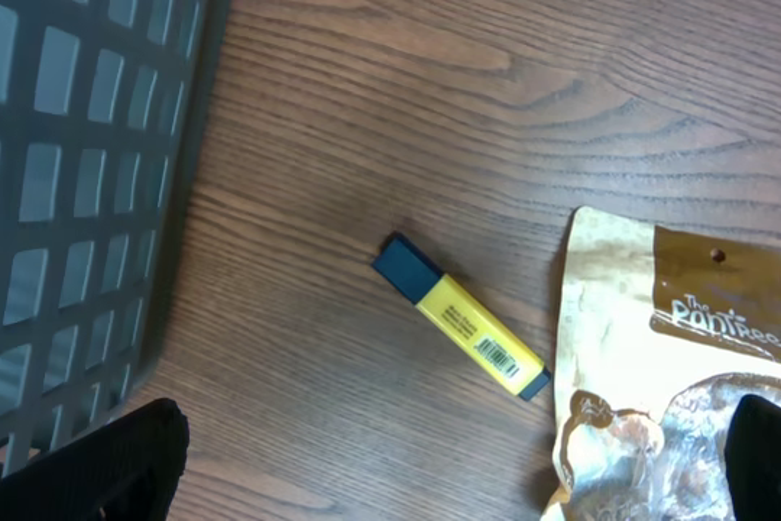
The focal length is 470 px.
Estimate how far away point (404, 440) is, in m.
0.284
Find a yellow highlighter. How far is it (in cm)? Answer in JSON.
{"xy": [460, 337], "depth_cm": 25.6}
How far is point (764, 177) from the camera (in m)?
0.246
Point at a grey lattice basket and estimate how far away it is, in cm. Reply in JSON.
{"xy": [58, 217], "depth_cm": 16.3}
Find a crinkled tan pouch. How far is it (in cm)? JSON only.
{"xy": [709, 348], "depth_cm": 22.4}
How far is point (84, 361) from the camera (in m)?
0.202
